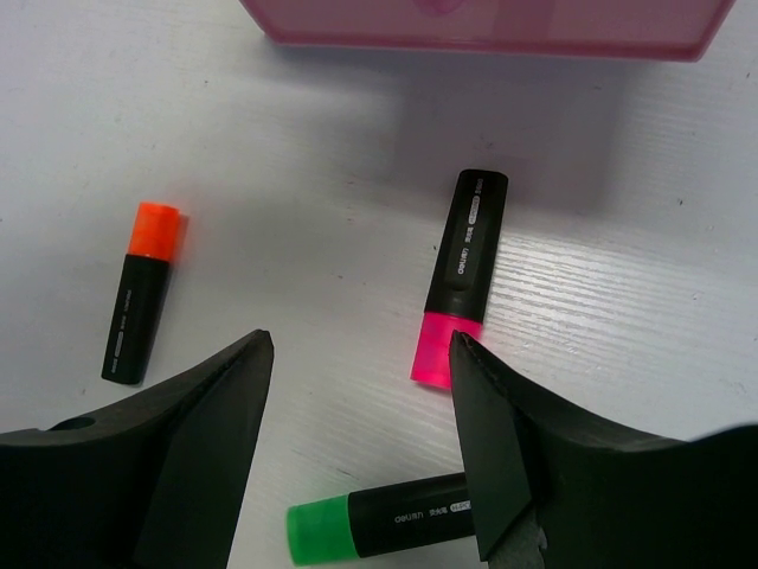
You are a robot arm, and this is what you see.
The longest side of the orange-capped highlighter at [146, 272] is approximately 4 inches.
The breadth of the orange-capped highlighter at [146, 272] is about 1 inch.
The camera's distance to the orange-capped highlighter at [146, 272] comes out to 10 inches.
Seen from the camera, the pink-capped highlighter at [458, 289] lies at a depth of 8 inches.
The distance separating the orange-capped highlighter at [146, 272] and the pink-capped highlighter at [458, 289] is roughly 7 inches.
